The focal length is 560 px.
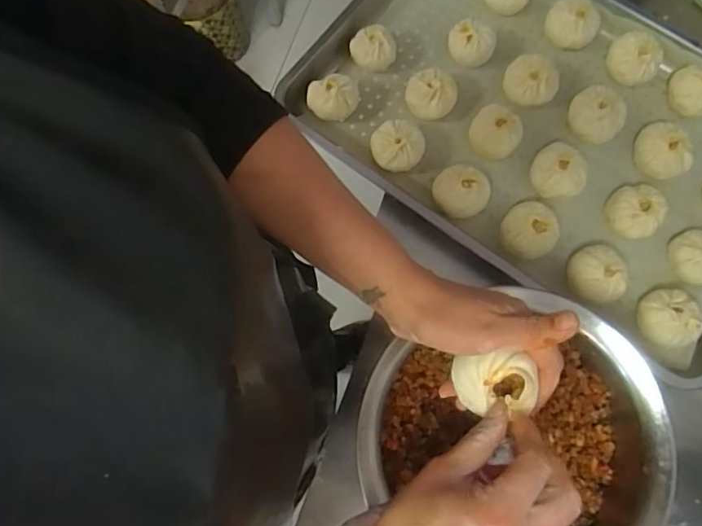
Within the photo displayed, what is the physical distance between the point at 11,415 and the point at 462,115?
628mm

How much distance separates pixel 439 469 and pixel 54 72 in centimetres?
29.6

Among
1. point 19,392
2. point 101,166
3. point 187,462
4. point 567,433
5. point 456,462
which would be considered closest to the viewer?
point 19,392

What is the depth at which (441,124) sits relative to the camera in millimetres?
692

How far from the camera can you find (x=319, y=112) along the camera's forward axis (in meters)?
0.68

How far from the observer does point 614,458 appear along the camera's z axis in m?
0.54

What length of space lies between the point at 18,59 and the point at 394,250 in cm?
24.7

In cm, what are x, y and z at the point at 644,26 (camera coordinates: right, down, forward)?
(37.8, -30.5, 67.4)

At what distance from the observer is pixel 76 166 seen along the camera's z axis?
21.4cm

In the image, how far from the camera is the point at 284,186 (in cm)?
38.0

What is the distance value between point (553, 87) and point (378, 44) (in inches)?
8.90

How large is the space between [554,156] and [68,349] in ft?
1.86

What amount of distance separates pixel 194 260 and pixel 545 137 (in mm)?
560

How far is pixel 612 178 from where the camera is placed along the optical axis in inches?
26.26

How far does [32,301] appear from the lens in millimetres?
202

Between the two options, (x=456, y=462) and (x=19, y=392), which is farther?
(x=456, y=462)

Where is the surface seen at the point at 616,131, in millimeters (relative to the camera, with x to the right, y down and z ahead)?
(330, -163, 659)

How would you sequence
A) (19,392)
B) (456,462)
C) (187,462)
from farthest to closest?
(456,462) → (187,462) → (19,392)

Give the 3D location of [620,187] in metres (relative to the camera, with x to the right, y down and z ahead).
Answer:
(0.318, -0.089, 0.630)

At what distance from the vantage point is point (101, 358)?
0.727 ft

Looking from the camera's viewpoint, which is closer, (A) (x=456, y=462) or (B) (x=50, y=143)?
(B) (x=50, y=143)

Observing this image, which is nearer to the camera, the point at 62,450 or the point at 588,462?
the point at 62,450

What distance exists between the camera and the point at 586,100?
651 millimetres
